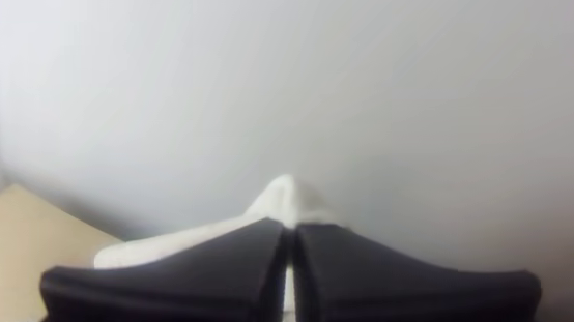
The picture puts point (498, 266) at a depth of 459mm.
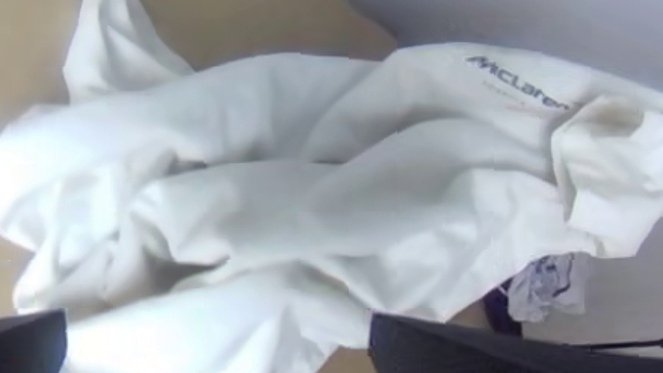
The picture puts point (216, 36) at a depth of 357mm.
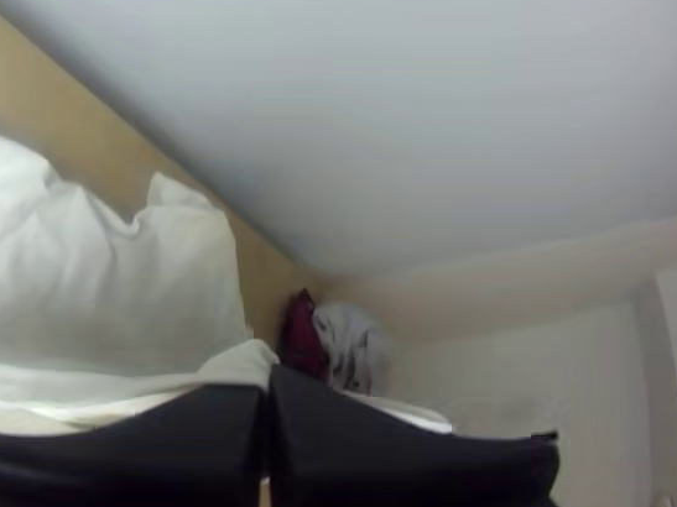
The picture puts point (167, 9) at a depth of 446mm.
